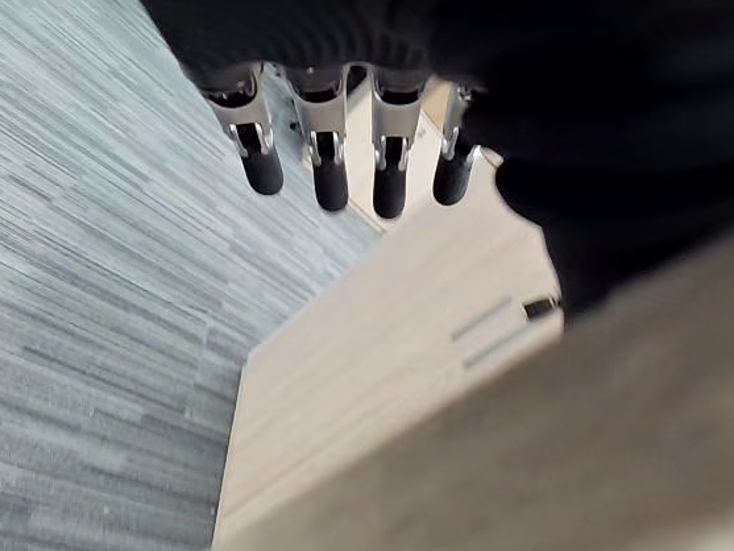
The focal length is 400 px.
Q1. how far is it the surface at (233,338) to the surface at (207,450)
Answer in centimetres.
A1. roughly 37.0 cm

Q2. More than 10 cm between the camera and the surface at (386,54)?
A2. no

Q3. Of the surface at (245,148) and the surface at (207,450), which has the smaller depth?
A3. the surface at (245,148)

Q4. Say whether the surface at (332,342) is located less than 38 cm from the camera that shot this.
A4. no

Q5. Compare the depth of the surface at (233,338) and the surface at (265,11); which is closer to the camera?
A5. the surface at (265,11)

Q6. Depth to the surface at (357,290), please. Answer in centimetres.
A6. roughly 84.3 cm

